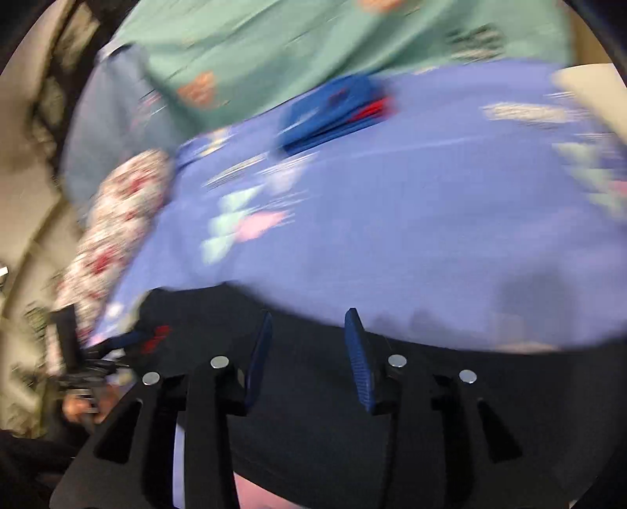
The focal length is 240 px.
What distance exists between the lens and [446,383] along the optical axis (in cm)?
6.5

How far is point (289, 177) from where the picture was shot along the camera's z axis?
381 mm

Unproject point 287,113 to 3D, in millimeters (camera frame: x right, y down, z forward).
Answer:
(-53, -320, 474)

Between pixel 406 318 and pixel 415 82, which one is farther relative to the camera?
pixel 415 82

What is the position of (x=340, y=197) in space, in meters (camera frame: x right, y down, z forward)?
(0.038, -0.076, 0.302)

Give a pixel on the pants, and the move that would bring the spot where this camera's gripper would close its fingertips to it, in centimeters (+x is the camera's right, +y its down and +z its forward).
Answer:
[307,405], offset (-0.4, 7.9, 3.3)

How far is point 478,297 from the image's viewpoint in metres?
0.158

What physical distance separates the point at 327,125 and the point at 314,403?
1.276ft

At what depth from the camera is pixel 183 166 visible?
0.689 metres

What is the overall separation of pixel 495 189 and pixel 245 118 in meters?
0.679

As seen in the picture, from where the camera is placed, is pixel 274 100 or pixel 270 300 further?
pixel 274 100

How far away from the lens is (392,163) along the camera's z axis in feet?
0.953

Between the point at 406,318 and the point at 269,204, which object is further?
the point at 269,204

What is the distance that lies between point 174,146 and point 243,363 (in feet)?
2.746

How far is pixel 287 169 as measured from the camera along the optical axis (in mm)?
395

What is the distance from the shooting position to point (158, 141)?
688 millimetres

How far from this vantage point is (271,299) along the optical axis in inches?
10.25
